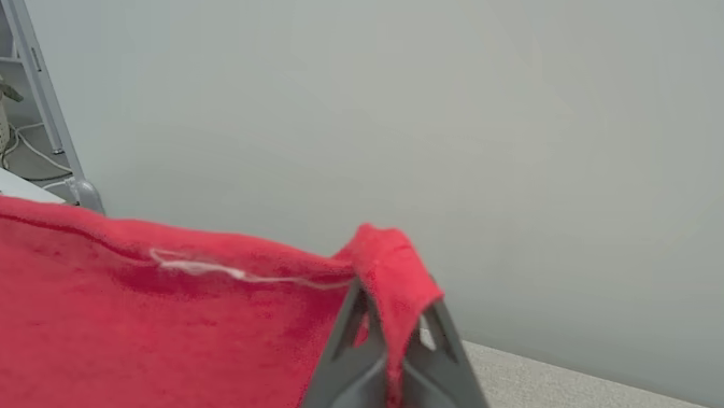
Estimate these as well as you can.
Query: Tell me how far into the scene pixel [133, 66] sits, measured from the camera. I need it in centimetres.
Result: Around 69.6 cm.
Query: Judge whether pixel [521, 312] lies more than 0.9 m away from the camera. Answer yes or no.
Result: no
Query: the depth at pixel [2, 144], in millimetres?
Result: Pixel [2, 144] sits about 1541 mm away.
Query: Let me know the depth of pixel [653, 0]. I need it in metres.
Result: Its depth is about 0.398 m.
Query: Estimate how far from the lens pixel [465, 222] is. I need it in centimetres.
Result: I'd estimate 57.1 cm.
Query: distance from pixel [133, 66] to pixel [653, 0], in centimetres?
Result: I'd say 59.5 cm.
